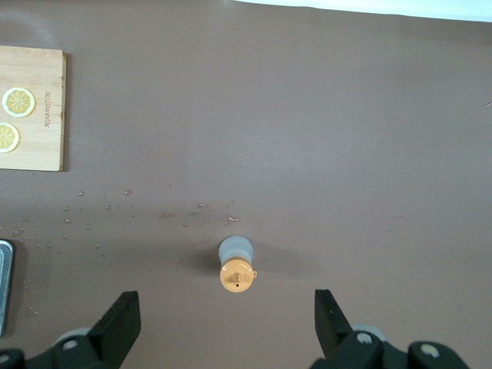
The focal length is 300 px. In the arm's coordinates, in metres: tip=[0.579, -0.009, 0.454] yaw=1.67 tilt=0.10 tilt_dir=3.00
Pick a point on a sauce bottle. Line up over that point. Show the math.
Sauce bottle: at (236, 269)
Spot straight below the gripper: (235, 209)
Offset right in the image ≈ 0.002 m
Offset up in the image ≈ -0.079 m
Image right, in the arm's axes = (cos(yaw), sin(yaw)) = (cos(1.67), sin(1.67)) = (-0.099, 0.995)
Image up, in the arm's axes = (-sin(yaw), cos(yaw)) = (-0.995, -0.099)
Move = offset right × image right + offset up × image up = 0.002 × (-0.099, 0.995) + (-0.079) × (-0.995, -0.099) = (0.078, 0.010) m
Goal = tip + move = (0.579, -0.009) + (0.078, 0.010) = (0.657, 0.001) m
Distance to move = √(0.078² + 0.010²) = 0.079 m
Lined up to begin with (within 0.02 m)? 0.079 ≥ 0.02, so no
